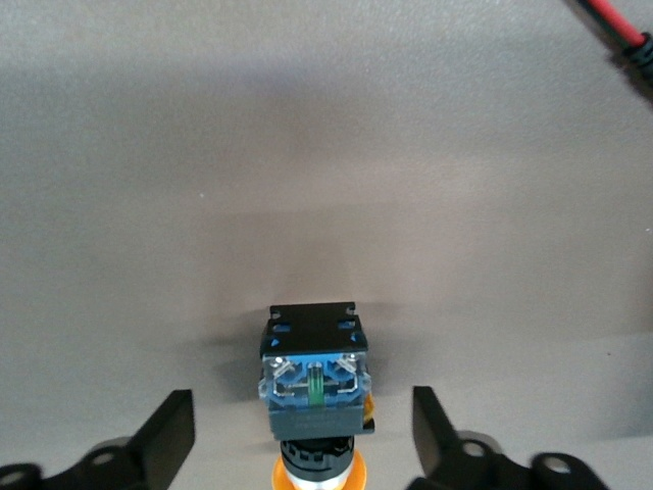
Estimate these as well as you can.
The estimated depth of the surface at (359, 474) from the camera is 0.162 m.
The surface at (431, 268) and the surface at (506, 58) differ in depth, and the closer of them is the surface at (506, 58).
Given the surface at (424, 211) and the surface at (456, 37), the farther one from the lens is the surface at (424, 211).
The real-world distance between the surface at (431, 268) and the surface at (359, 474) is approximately 0.091 m.
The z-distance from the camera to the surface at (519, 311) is 0.159 m.
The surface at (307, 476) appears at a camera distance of 0.148 m.
